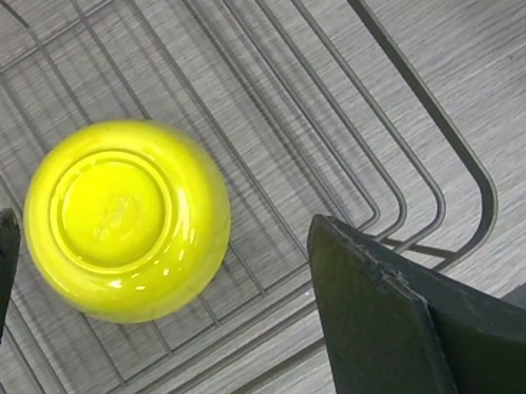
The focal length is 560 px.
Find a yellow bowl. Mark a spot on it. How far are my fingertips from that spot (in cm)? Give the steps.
Where the fingertips would meet: pixel (169, 226), depth ≈ 14.9 cm
Yellow bowl: pixel (128, 212), depth ≈ 26.4 cm
Forward = object depth − fingertip depth = 26.4 − 14.9 = 11.5 cm
Right of the fingertips ≈ -2.2 cm
Down from the fingertips ≈ 0.7 cm
Distance = √(forward² + right² + down²) = √(11.5² + (-2.2)² + 0.7²) = 11.7 cm
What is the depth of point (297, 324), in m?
0.322
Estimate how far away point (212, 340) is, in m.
0.323
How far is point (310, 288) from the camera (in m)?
0.323
